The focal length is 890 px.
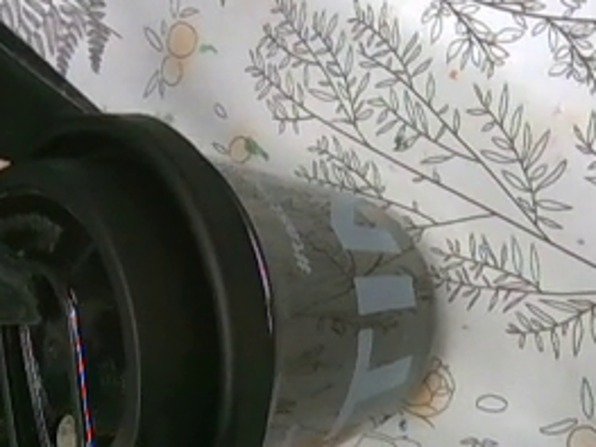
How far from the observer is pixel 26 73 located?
0.185m

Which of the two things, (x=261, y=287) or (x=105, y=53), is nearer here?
(x=261, y=287)

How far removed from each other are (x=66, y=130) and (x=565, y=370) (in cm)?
12.9

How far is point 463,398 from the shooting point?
0.761 feet

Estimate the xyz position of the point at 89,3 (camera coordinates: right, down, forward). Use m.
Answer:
(-0.073, -0.075, 0.320)

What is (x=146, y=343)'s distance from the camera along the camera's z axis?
0.469ft

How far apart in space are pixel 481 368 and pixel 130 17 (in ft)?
0.549

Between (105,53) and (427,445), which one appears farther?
(105,53)

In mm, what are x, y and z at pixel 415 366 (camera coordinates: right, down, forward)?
(30, 37, 227)

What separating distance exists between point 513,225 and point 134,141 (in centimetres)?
10.5

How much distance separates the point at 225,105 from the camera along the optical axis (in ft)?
0.927

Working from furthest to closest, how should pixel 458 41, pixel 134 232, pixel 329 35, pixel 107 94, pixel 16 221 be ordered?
pixel 107 94 > pixel 329 35 > pixel 458 41 > pixel 16 221 > pixel 134 232

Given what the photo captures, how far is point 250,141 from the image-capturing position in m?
0.276

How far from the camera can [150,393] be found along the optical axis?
143 mm

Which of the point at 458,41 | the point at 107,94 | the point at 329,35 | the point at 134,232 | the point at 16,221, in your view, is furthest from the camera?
the point at 107,94

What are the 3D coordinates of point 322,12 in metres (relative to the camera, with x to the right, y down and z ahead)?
(0.007, -0.058, 0.262)

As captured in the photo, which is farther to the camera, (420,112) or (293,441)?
(420,112)

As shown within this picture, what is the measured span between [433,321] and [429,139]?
47 mm

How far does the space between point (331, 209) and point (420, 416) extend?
0.230 ft

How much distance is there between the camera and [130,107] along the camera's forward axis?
30.8 cm

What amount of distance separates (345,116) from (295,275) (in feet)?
0.326

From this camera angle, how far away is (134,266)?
147 millimetres

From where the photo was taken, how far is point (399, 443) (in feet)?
0.795
